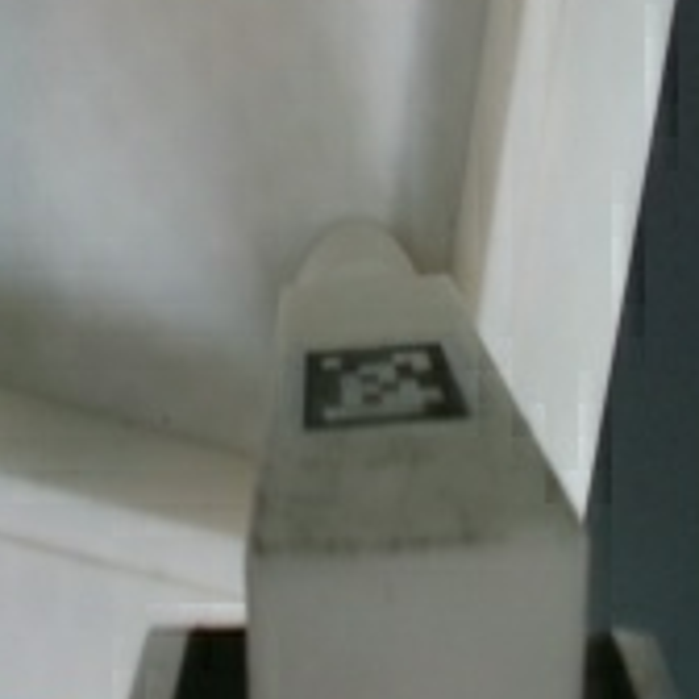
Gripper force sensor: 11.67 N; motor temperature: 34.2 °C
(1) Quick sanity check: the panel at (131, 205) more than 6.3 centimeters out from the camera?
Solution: yes
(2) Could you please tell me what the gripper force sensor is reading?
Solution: 11.67 N
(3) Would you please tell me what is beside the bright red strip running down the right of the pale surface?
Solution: That strip is white, not red; a dark area is beside it.
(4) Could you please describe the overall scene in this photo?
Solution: A pale gripper with a square black-and-white marker on top reaches towards a whitish, slightly shadowed surface. Raised white edges run along the right and lower left of that surface, and a dark bluish-grey area lies at the far right. The picture is rather blurry.
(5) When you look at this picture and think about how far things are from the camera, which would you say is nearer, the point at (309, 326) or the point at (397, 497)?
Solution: point at (397, 497)
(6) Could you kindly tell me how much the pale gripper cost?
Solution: Sorry, I can't tell its price from a photo.
